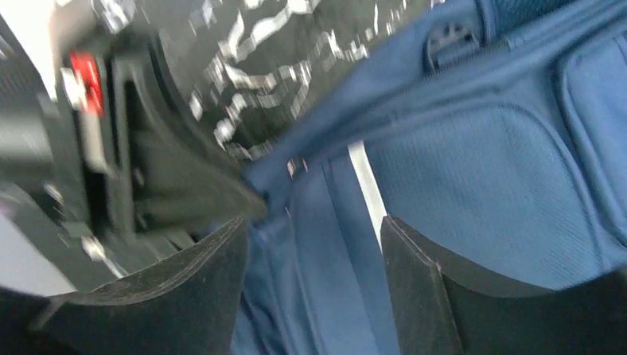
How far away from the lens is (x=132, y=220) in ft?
0.598

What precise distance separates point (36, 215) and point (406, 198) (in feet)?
1.235

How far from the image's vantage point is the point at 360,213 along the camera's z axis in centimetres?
19.9

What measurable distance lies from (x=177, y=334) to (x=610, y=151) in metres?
0.201

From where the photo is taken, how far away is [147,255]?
33.7 centimetres

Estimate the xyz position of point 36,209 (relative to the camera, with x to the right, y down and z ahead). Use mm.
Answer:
(-283, 33, 354)

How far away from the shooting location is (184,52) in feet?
0.958

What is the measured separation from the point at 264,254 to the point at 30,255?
11.94 inches

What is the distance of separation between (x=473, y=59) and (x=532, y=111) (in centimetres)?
4.0

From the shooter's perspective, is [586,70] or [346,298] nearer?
[586,70]

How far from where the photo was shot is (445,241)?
0.184m

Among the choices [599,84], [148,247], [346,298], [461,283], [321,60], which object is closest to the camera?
[461,283]

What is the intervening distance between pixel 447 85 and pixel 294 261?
0.133 m

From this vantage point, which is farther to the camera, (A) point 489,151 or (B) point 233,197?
(B) point 233,197

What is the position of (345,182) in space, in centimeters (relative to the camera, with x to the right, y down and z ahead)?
(1.9, 0.3, 20.0)

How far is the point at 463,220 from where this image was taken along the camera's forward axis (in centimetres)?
18.2

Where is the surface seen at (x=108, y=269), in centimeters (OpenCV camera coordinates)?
(-20.5, 9.2, 34.7)

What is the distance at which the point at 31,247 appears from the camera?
1.196ft

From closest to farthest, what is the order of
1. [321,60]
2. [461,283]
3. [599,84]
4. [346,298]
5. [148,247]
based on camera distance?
[461,283] < [599,84] < [346,298] < [321,60] < [148,247]

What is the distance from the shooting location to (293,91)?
277mm

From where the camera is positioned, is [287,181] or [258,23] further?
[258,23]

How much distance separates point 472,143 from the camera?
0.175m

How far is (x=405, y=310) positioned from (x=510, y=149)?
112 mm
